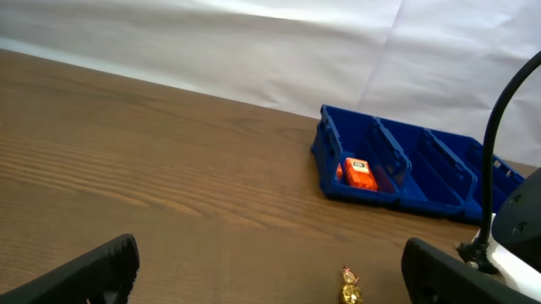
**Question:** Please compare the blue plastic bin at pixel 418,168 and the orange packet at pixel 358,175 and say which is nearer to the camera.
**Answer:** The orange packet.

